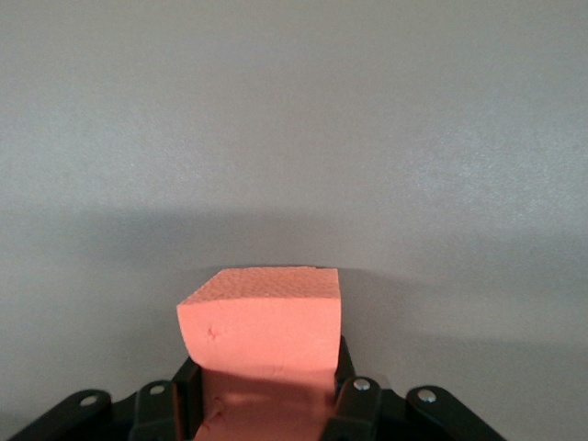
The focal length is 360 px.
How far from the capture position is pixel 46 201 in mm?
213

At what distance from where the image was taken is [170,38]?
0.651 feet

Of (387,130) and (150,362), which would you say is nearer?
(387,130)

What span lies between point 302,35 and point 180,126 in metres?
0.08

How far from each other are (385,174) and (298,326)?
0.10m

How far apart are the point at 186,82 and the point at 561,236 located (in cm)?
21.4

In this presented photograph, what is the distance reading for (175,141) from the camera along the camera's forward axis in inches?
7.90

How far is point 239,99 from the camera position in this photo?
0.20 metres

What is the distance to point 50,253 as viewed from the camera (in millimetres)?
214

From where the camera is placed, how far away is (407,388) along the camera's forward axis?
7.50 inches

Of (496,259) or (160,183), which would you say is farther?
(160,183)

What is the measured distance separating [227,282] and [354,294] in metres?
0.07

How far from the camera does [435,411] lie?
0.10 m

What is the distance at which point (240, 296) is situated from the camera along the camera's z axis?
125mm

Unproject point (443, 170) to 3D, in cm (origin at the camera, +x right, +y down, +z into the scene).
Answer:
(7.6, -2.7, 18.3)

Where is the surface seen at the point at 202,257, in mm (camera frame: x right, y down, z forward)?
(-53, 20, 202)

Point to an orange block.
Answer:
[262,331]
